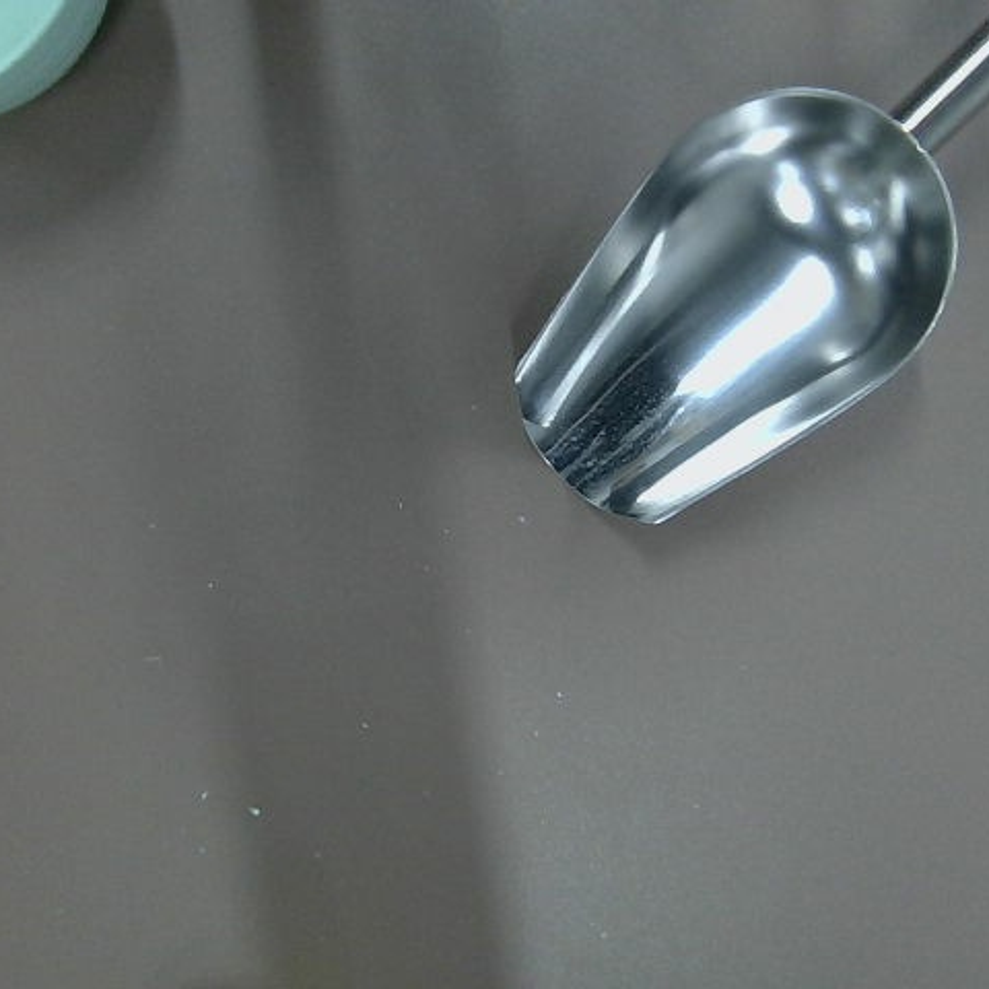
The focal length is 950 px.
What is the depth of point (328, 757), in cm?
34.2
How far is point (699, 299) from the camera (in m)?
0.308
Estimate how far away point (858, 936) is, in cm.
33.1
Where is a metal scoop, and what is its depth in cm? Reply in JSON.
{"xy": [742, 301], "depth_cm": 30.7}
